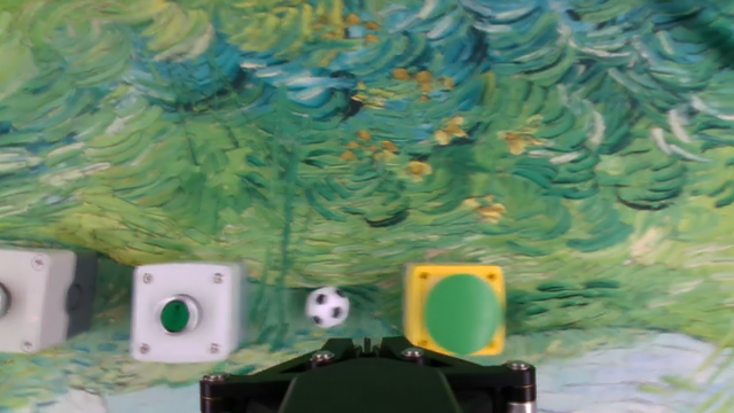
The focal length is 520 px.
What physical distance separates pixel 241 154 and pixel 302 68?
9.7 cm

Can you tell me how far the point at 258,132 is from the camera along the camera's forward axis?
18.60 inches

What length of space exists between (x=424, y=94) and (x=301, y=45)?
12.3 cm

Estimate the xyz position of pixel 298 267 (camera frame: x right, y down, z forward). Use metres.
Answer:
(-0.066, 0.049, 0.470)

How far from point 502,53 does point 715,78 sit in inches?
8.15

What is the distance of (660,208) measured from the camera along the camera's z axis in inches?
19.22

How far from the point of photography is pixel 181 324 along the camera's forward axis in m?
0.38

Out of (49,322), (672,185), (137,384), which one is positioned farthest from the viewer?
(672,185)

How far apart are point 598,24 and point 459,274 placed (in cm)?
28.6

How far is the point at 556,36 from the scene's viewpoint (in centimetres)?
48.9

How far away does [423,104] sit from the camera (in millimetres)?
481

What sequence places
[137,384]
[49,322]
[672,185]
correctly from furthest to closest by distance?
1. [672,185]
2. [137,384]
3. [49,322]

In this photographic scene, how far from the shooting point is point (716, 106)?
0.49 metres

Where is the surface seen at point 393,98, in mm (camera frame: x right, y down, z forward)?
(21, -107, 480)

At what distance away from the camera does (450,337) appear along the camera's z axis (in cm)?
38.9

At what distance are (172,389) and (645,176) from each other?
474 mm

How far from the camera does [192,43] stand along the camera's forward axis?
472 millimetres

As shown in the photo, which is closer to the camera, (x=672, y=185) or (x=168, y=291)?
(x=168, y=291)

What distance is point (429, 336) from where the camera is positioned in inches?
15.86

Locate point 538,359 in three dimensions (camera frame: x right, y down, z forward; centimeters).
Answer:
(15.3, 13.4, 47.7)

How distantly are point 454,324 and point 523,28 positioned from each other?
287 mm

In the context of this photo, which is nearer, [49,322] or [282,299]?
[49,322]
